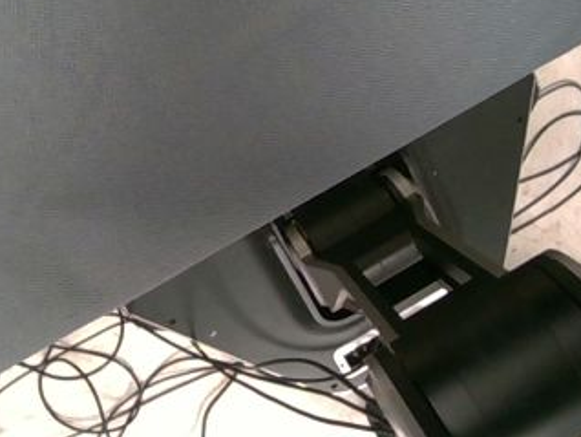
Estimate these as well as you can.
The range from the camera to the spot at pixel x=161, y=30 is 20.4cm.
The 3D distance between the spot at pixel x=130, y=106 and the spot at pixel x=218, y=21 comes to 3.7cm.
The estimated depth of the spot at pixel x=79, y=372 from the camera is 122.5cm.
